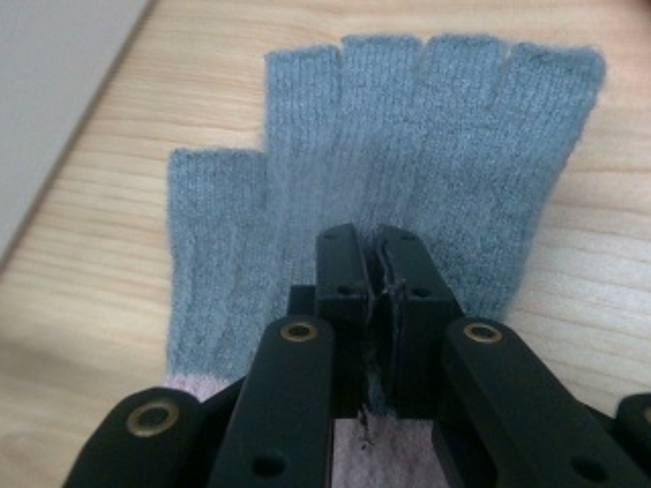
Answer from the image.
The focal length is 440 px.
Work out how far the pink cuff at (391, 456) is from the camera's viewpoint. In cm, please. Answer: Around 8.4 cm
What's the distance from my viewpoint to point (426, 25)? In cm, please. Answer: Around 17.9 cm
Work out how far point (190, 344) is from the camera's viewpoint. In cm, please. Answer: Around 10.5 cm
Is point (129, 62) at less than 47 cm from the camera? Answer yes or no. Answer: Yes
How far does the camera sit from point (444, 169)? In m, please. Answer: Around 0.099 m
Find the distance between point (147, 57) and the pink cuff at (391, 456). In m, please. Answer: Around 0.199 m
